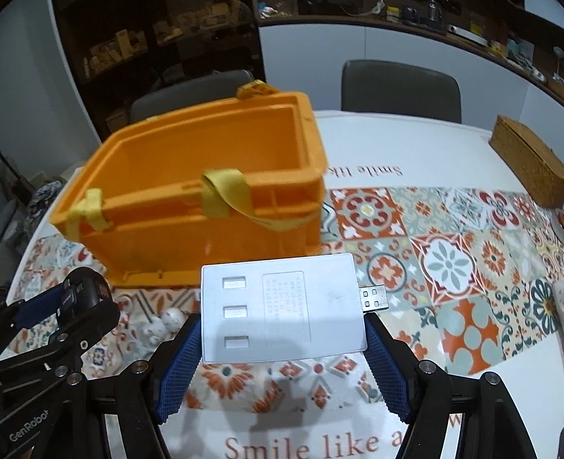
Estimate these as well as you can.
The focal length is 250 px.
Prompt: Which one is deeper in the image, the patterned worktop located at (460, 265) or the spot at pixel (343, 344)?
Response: the patterned worktop located at (460, 265)

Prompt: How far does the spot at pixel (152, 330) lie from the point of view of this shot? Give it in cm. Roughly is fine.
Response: about 25 centimetres

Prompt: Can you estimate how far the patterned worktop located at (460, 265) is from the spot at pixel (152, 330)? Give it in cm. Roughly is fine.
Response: about 40 centimetres

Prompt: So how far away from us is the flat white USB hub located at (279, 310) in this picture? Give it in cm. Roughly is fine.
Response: about 11 centimetres

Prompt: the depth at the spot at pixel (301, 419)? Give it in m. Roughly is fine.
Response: about 0.18 metres

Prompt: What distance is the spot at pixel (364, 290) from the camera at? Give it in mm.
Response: about 113 millimetres

